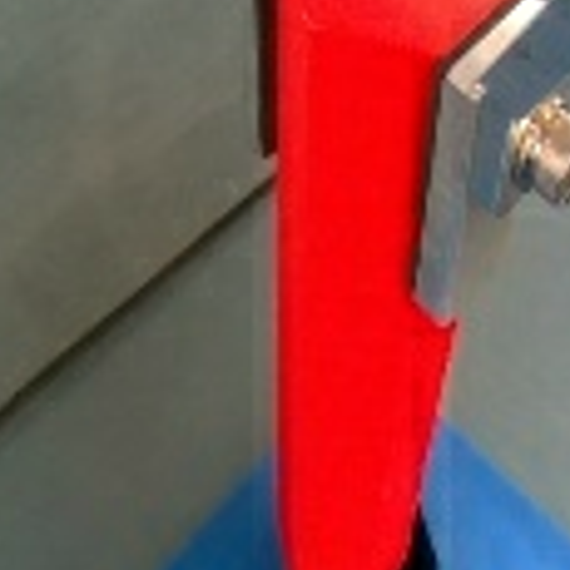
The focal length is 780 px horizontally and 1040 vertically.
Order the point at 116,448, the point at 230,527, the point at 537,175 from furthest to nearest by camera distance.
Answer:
the point at 116,448
the point at 230,527
the point at 537,175

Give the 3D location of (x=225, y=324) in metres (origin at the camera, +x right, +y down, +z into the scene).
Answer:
(-0.026, 0.014, 0.350)

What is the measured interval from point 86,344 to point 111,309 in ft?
0.052

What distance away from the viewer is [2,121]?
327 mm

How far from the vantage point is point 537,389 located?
1.084 ft

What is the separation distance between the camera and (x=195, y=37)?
0.376 meters

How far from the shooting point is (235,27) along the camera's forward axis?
0.389 meters

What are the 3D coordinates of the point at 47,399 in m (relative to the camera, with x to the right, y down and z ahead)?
(-0.100, 0.036, 0.330)

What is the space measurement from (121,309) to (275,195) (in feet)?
0.294

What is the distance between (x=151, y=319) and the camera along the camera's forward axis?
0.352 metres

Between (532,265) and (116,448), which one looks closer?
(116,448)

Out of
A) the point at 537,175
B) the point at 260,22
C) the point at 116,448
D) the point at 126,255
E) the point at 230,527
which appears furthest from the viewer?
the point at 126,255

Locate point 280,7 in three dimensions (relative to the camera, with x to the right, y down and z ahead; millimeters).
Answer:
(-1, -34, 129)

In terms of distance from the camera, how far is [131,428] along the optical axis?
32.1 cm

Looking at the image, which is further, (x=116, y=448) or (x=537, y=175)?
(x=116, y=448)

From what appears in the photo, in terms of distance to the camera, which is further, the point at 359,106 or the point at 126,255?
the point at 126,255

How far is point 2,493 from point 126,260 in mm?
94

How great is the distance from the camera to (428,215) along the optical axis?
0.406 ft

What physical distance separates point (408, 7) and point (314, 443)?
3.12 inches

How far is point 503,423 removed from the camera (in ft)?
1.051

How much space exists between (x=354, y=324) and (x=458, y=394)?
0.195 meters

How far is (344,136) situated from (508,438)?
0.725ft

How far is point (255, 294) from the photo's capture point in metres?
0.359
